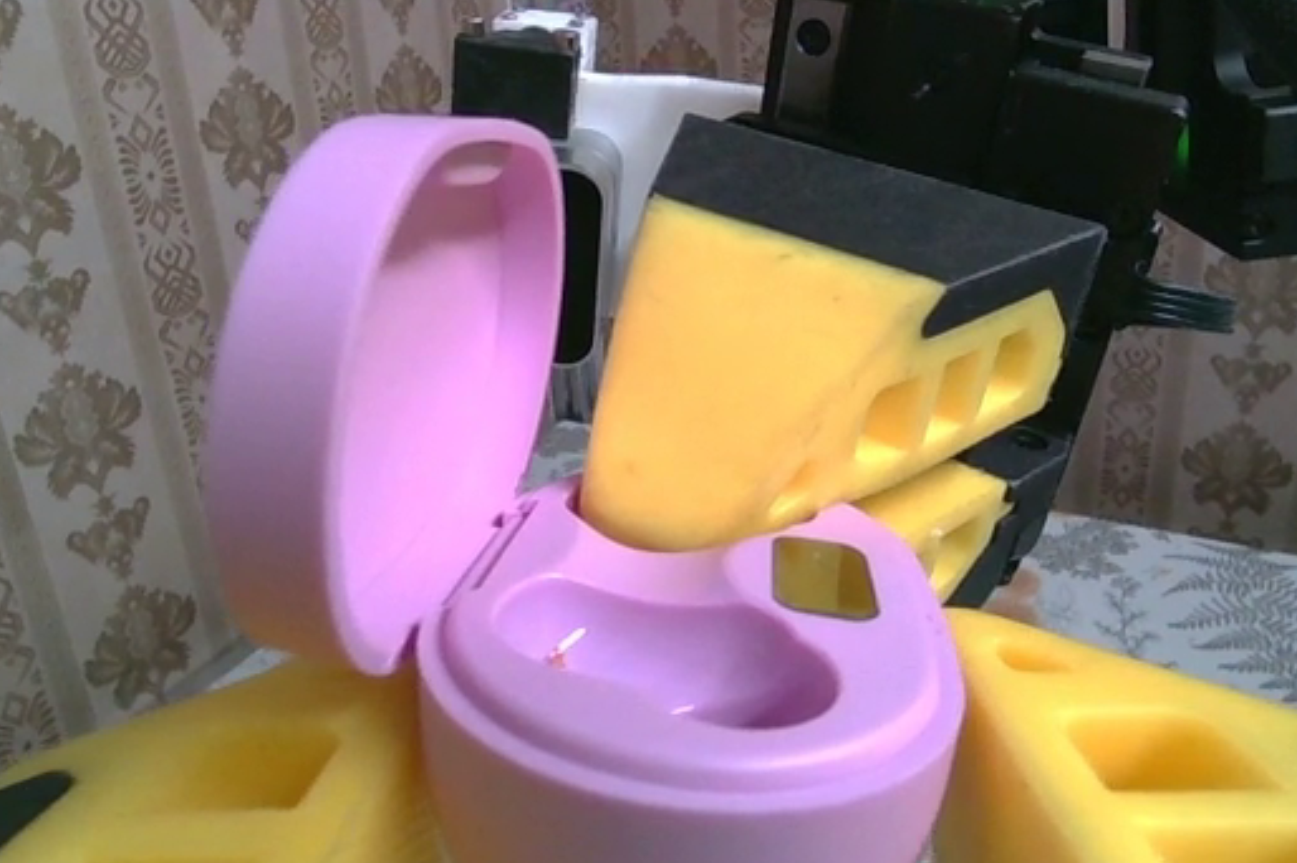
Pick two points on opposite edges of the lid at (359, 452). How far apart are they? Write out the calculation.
Real size ≈ 3.8 cm
Edge pixels: (306, 655), (448, 118)
Apparent size = √((448 − 306)² + (655 − 118)²) = 555 px
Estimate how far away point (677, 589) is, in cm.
8.0
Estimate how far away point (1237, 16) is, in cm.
19.4
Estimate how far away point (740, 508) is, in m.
0.092
